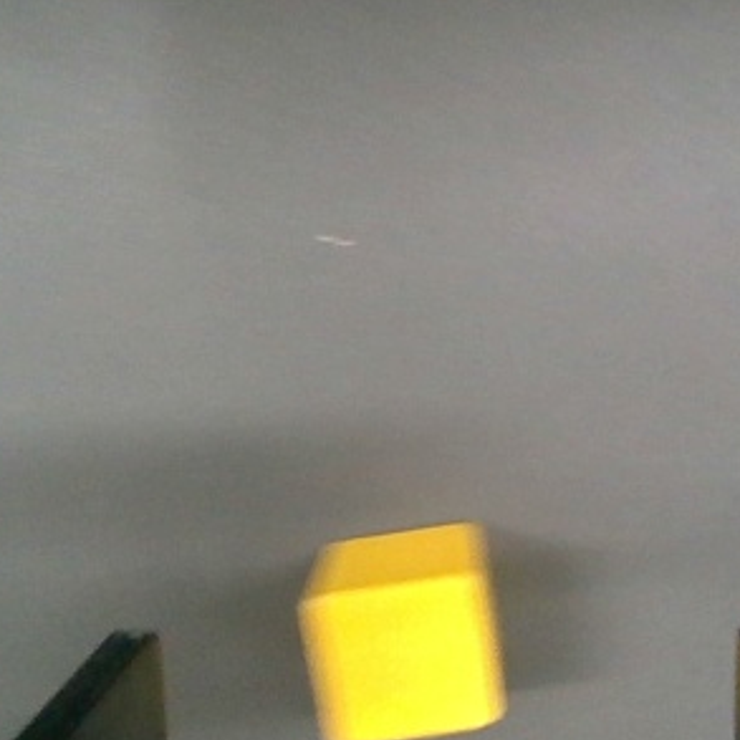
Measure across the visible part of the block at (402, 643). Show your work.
Physical size ≈ 6.6 cm
Edges: (385, 533), (417, 737)
Size in pixels = √((417 - 385)² + (737 - 533)²) = 206 px
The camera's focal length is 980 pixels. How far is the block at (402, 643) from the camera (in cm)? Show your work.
Distance from the camera = focal length × physical size / size in pixels = 980 × 6.6 / 206 = 31.4 cm
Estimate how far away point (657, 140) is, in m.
0.328
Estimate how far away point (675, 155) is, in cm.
32.9
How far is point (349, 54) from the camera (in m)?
0.320
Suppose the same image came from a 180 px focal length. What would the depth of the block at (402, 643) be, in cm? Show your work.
Distance from the camera = focal length × physical size / size in pixels = 180 × 6.6 / 206 = 5.8 cm
